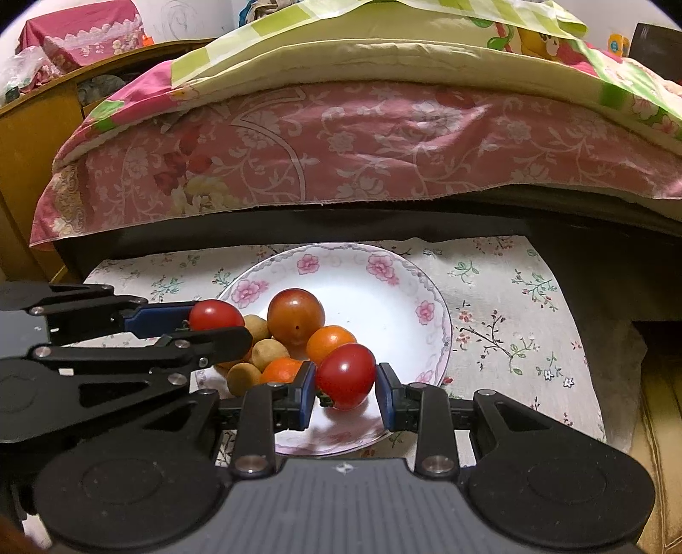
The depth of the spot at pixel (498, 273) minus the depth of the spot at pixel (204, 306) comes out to 10.8 cm.
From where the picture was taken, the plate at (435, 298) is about 22.2 cm away.
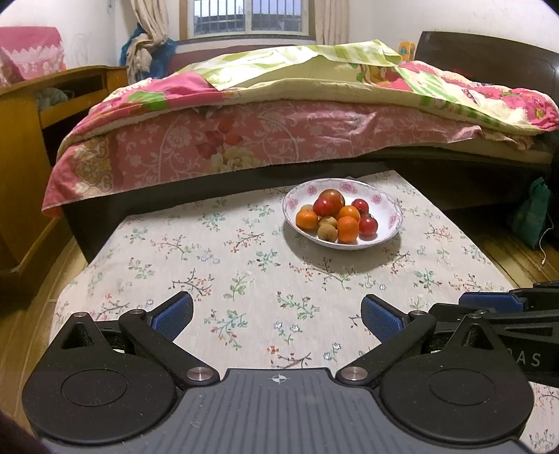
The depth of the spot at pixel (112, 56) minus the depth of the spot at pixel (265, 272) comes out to 139.4 cm.
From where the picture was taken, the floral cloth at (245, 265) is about 33.6 cm away.
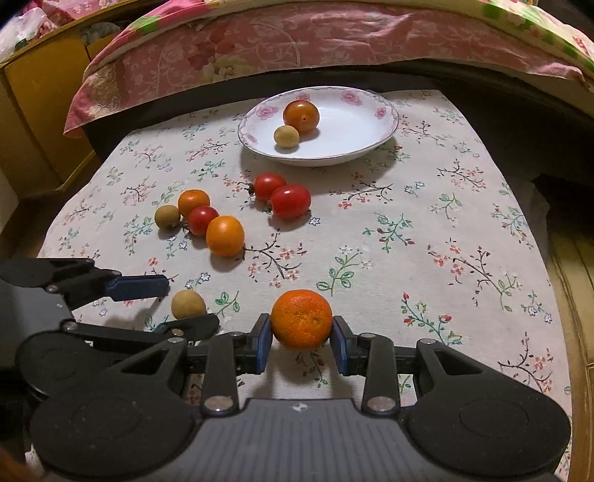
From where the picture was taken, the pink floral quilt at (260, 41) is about 31.2 cm away.
